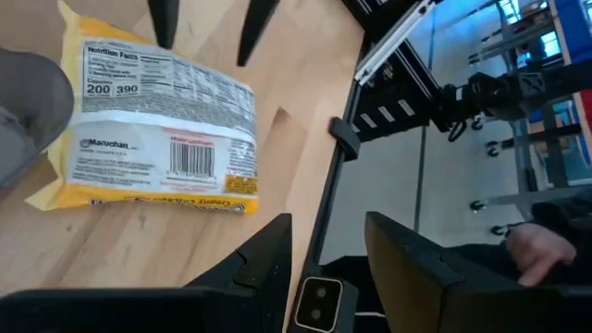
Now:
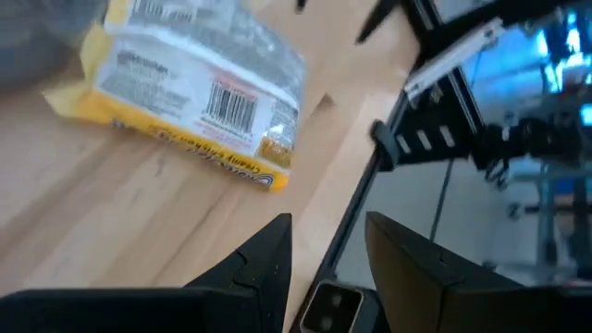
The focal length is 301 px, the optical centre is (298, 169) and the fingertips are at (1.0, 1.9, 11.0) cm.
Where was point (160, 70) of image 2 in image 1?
[121, 147]
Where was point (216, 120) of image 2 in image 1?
[181, 175]
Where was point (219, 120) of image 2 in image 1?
[183, 174]
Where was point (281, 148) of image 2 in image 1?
[245, 179]
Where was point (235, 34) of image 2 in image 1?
[180, 90]
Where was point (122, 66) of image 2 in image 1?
[86, 153]
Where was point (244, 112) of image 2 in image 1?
[204, 160]
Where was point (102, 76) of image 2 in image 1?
[71, 168]
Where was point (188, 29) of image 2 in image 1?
[137, 103]
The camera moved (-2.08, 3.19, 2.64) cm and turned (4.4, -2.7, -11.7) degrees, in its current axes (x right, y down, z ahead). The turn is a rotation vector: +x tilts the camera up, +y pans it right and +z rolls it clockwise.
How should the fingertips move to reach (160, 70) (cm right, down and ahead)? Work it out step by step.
Match in image 1: (121, 147)
Lens distortion: small
Corrected for the turn = (121, 147) rotated by (-4.4, 2.7, 11.7) degrees = (146, 137)
Disparity in y = 137 − 70 = 67 px
Pixels from centre = 137 − 169 = -32 px
Depth = (focal length × move down − pixels from centre × move ahead) ÷ disparity = (301 × 3.19 − (-32) × 2.64) ÷ 67 = (960.19 − (-84.48)) ÷ 67 = 1044.67 ÷ 67 = 15.6 cm
Right of the camera = (x − centre x) × depth ÷ focal length = (160 − 298) × 15.6 ÷ 301 = -7.2 cm
Down from the camera = (y − centre y) × depth ÷ focal length = (70 − 169) × 15.6 ÷ 301 = -5.1 cm
Offset = (right, down, depth) − fingertips = (-7.2, -5.1, 15.6) − (1.0, 1.9, 11.0) = (-8.2, -7.0, 4.6) cm
Would the fingertips close on that exact spot? no
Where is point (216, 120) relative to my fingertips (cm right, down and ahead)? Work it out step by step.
Match in image 1: (181, 175)
Lens distortion: small
Corrected for the turn = (181, 175) rotated by (-4.4, 2.7, 11.7) degrees = (196, 176)
Disparity in y = 176 − 120 = 56 px
Pixels from centre = 176 − 169 = 7 px
Depth = (focal length × move down − pixels from centre × move ahead) ÷ disparity = (301 × 3.19 − 7 × 2.64) ÷ 56 = (960.19 − 18.48) ÷ 56 = 941.71 ÷ 56 = 16.8 cm
Right of the camera = (x − centre x) × depth ÷ focal length = (216 − 298) × 16.8 ÷ 301 = -4.6 cm
Down from the camera = (y − centre y) × depth ÷ focal length = (120 − 169) × 16.8 ÷ 301 = -2.7 cm
Offset = (right, down, depth) − fingertips = (-4.6, -2.7, 16.8) − (1.0, 1.9, 11.0) = (-5.6, -4.6, 5.8) cm
Would the fingertips close on that exact spot? no
